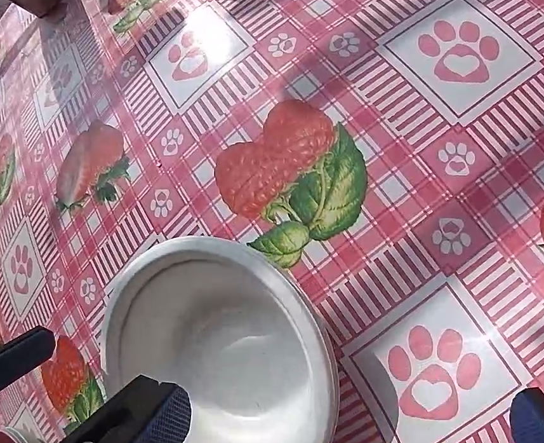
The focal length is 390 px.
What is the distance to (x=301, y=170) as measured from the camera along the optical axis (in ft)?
0.735

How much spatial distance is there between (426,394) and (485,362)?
1.30 inches

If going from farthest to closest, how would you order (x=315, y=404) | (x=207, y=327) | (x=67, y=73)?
(x=67, y=73), (x=207, y=327), (x=315, y=404)

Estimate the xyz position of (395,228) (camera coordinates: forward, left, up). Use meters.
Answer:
(0.198, -0.064, -0.003)

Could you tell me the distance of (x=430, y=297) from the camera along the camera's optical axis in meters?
0.183

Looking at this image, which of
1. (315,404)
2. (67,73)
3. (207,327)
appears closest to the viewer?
(315,404)

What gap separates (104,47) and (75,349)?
0.267 meters

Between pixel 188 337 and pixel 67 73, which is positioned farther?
pixel 67 73

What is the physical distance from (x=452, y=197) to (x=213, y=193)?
0.141 m

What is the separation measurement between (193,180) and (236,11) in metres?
0.132

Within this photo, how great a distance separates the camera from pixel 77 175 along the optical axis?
0.306 metres

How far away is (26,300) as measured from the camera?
321 mm

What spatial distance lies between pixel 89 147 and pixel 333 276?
23.3cm

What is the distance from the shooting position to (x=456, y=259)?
0.181m

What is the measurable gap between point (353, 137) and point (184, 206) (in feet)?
0.378

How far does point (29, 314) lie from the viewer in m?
0.317

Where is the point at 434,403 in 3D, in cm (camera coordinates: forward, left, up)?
(16.0, -7.5, -8.6)

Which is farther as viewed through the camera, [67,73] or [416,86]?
[67,73]

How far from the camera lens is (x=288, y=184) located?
8.90 inches

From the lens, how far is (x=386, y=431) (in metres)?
0.169

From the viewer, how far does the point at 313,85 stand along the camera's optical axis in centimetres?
23.0

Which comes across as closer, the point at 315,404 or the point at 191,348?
the point at 315,404

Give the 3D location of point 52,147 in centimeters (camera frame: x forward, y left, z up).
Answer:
(33.0, 21.3, 7.5)
